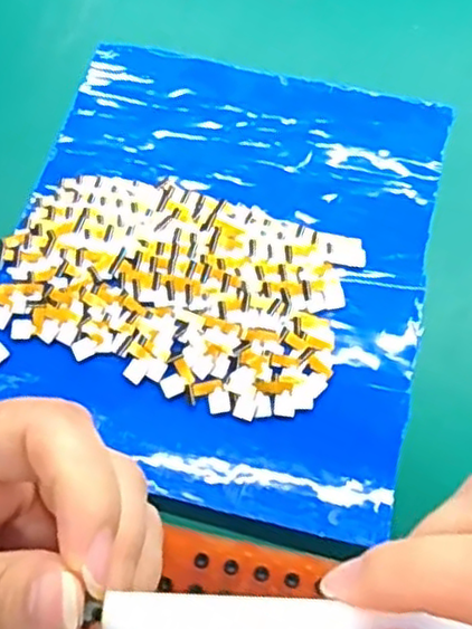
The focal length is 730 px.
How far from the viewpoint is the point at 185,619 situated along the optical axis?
15.4 cm

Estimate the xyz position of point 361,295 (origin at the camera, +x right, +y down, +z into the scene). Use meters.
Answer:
(0.058, -0.009, 0.335)

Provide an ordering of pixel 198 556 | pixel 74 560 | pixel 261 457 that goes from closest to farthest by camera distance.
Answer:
pixel 74 560 → pixel 198 556 → pixel 261 457

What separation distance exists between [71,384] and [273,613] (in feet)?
0.595

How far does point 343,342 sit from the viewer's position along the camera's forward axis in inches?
12.77

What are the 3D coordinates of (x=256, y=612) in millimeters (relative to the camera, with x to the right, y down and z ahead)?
(4, 63, 158)

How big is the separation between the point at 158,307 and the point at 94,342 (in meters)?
0.032

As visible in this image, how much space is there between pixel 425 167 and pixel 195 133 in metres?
0.120

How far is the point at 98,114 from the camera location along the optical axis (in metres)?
0.379

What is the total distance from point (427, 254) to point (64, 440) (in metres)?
0.232

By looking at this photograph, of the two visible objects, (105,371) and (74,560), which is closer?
(74,560)

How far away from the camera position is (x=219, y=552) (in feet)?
0.724

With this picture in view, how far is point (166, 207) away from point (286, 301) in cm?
7.6

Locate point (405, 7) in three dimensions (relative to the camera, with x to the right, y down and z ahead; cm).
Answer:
(9.7, -17.6, 41.0)

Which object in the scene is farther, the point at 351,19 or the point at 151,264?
the point at 351,19

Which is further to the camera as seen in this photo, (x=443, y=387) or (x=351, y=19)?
(x=351, y=19)

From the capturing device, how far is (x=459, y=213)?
0.353 metres

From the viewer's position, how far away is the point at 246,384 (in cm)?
31.6

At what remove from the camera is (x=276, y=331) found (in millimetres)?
326

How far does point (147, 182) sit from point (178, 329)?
0.084 meters

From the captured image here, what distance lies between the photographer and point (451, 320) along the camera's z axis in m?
0.331

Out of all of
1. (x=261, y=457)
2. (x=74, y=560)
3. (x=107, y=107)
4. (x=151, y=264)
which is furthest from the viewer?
(x=107, y=107)

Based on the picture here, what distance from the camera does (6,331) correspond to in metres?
0.326
